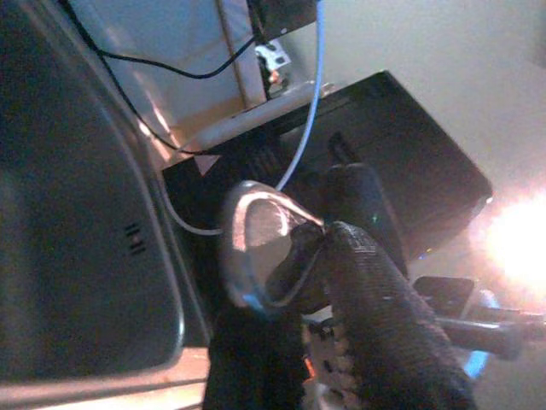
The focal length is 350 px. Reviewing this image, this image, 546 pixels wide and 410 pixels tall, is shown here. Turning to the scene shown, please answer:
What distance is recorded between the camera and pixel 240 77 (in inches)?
24.61

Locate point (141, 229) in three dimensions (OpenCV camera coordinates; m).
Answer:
(-0.172, 0.029, 0.439)

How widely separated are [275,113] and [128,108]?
240 millimetres

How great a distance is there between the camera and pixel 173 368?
0.947 feet

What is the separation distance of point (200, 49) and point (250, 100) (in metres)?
0.155

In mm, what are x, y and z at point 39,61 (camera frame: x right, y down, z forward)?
(-250, -154, 363)

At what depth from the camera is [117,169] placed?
46.1cm

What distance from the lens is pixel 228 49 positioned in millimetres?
565

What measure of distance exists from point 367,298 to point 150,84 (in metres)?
0.594

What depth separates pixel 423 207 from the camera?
1.678 feet

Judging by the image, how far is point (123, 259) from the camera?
1.389ft

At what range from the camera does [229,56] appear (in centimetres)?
58.1

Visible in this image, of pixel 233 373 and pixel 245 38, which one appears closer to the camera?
pixel 233 373

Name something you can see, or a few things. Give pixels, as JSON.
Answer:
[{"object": "metal spoon", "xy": [255, 248]}]

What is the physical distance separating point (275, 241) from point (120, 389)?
0.176 m

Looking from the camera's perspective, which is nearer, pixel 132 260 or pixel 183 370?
pixel 183 370

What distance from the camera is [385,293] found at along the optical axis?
0.062 metres

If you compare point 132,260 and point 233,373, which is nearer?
point 233,373
